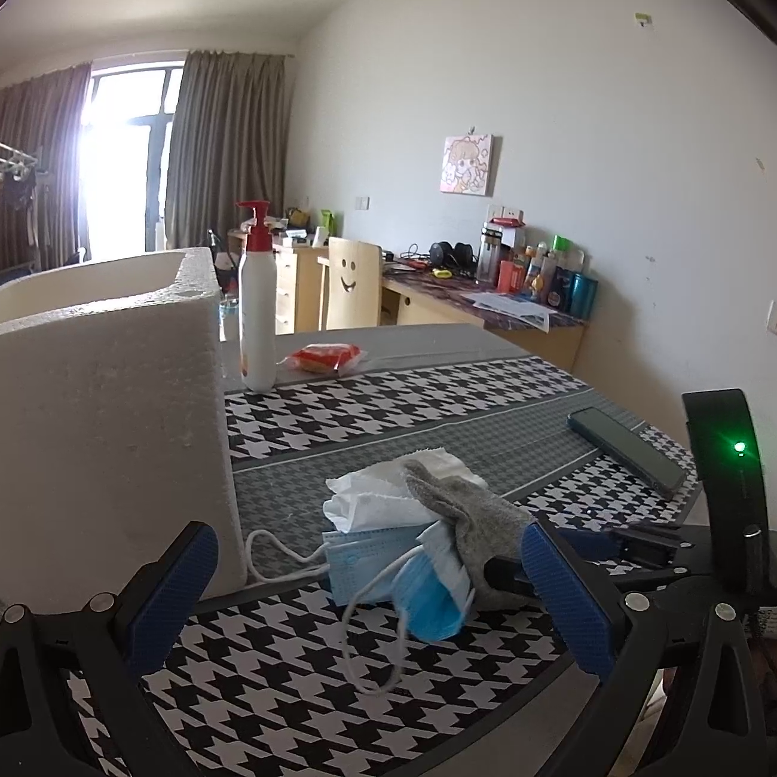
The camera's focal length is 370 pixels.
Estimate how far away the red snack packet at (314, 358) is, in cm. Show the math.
Real span ≈ 8.8 cm
Edges: (287, 358), (358, 358)
Span in the image = 358 - 287 = 71 px
Depth = focal length · real span / span in the image = 370 · 8.8 / 71 = 45.9 cm
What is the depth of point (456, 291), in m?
1.037
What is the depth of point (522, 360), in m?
0.583
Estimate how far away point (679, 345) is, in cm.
81.8
